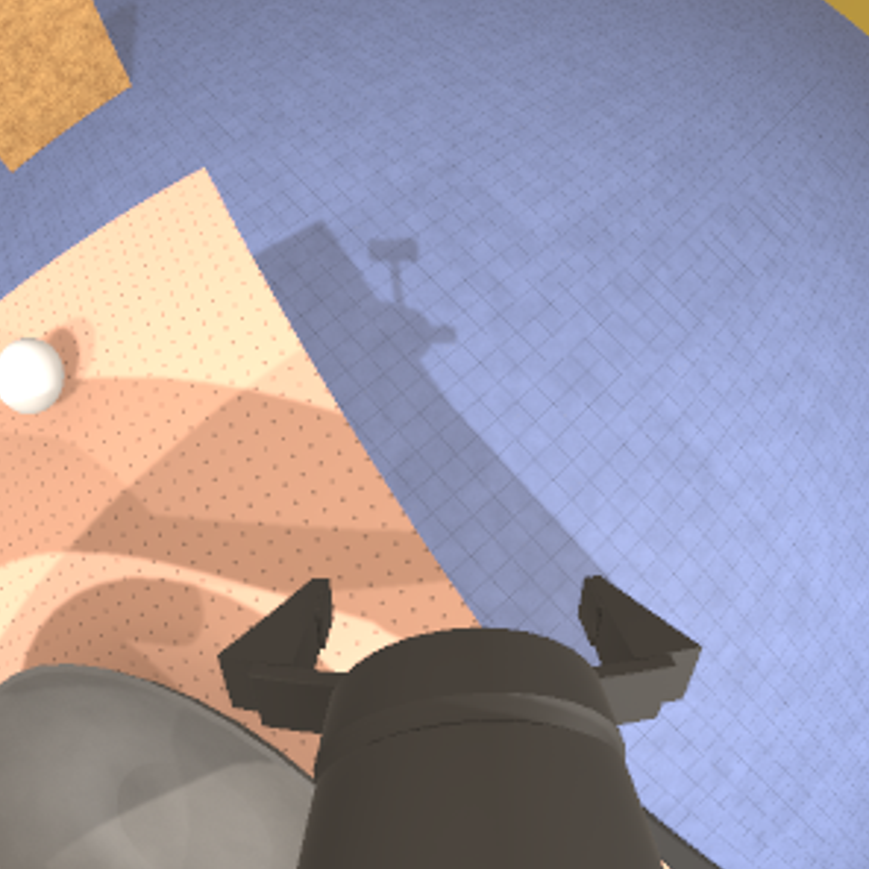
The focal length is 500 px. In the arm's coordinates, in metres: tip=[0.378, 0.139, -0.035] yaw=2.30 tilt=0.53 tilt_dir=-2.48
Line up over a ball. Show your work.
Ball: pixel (27, 374)
Where the gripper would land: (450, 593)
Error right in the picture ≈ -0.202 m
Error up in the picture ≈ 0.081 m
Picture right, in the arm's axes = (cos(yaw), sin(yaw)) = (cos(2.30), sin(2.30)) = (-0.666, 0.746)
Picture up, in the arm's axes = (-sin(yaw), cos(yaw)) = (-0.746, -0.666)
Move = error right · picture right + error up · picture up = -0.202 · (-0.666, 0.746) + 0.081 · (-0.746, -0.666) = (0.074, -0.205) m
New position = tip + move = (0.378, 0.139) + (0.074, -0.205) = (0.452, -0.066) m
Length of the move = √(0.074² + (-0.205)²) = 0.218 m
Already lined up (within 0.02 m)? 0.218 ≥ 0.02, so no
